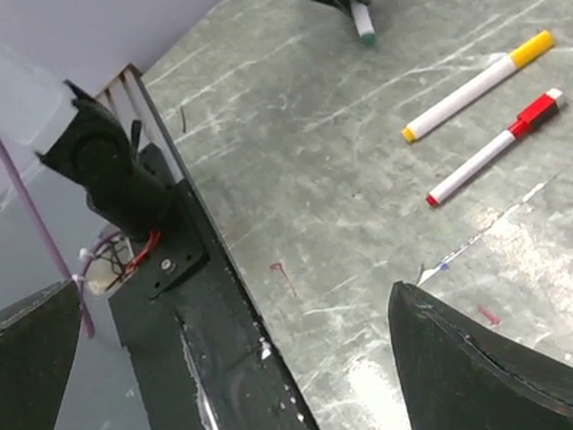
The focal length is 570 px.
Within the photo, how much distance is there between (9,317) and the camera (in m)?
0.109

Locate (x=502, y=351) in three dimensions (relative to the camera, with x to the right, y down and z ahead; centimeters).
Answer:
(3.6, 2.3, 9.7)

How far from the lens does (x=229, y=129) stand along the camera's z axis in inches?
22.86

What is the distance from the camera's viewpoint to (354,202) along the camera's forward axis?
0.446 meters

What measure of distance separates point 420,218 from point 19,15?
0.558 meters

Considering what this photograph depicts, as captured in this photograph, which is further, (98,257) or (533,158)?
(98,257)

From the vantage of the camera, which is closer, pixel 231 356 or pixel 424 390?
pixel 424 390

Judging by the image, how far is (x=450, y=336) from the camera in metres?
0.106

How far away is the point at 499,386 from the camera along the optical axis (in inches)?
3.30

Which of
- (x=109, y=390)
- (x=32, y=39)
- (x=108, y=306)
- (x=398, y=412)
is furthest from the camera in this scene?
(x=32, y=39)

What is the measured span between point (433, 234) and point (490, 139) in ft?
0.265

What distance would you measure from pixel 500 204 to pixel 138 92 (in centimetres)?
50.5

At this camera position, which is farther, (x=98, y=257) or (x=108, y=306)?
(x=98, y=257)

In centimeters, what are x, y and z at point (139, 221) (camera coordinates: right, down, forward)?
(-14.0, 0.6, 52.8)

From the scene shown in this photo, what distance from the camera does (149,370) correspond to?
1.535 ft

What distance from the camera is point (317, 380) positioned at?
0.386 metres

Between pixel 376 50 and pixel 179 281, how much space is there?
274mm

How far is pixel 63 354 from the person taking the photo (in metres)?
0.133

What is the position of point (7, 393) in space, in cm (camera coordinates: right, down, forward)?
(-5.3, 3.4, 10.3)

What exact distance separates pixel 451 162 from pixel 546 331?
14.1cm

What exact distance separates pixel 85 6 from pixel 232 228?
394 mm

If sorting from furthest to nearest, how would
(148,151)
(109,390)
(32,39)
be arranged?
1. (32,39)
2. (148,151)
3. (109,390)

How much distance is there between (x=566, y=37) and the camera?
1.368ft
